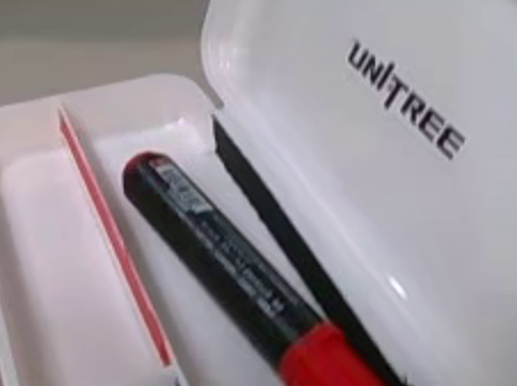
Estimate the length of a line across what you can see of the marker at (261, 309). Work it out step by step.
Actual size ≈ 1.6 cm
Edge pixels: (241, 327), (289, 286)
Apparent size = √((289 − 241)² + (327 − 286)²) = 63 px
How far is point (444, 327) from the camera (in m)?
0.20
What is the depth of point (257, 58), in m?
0.28
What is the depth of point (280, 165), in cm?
26.3
